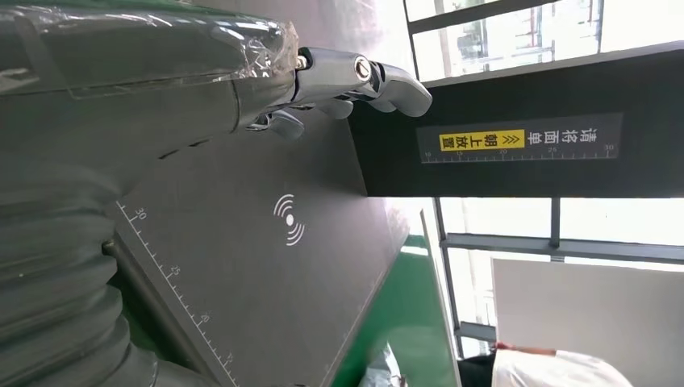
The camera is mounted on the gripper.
Estimate depth: point (619,364). [m] Roughly is fine. Tell me briefly. -> Approximately 3.0 m.
